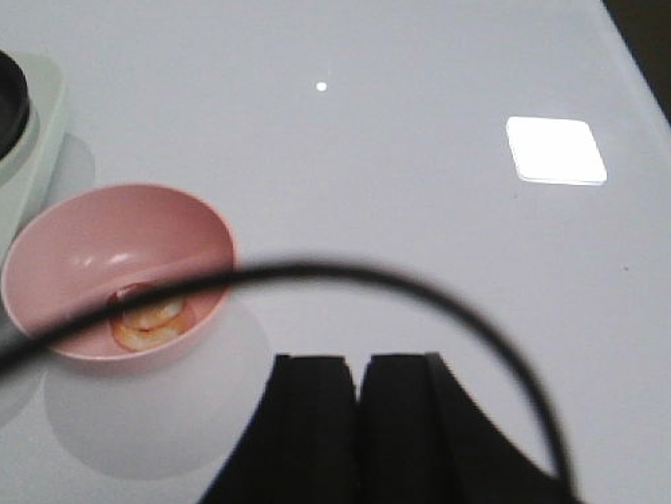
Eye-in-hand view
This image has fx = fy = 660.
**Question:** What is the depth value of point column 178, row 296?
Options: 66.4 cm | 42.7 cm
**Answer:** 42.7 cm

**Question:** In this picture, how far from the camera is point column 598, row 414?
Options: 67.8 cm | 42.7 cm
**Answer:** 42.7 cm

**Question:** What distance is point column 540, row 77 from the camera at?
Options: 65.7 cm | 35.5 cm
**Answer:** 65.7 cm

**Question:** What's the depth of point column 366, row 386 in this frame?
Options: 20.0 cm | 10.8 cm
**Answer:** 10.8 cm

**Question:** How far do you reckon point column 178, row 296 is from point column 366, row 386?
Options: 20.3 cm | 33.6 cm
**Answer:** 33.6 cm

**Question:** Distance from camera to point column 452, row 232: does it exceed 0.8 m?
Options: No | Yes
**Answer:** No

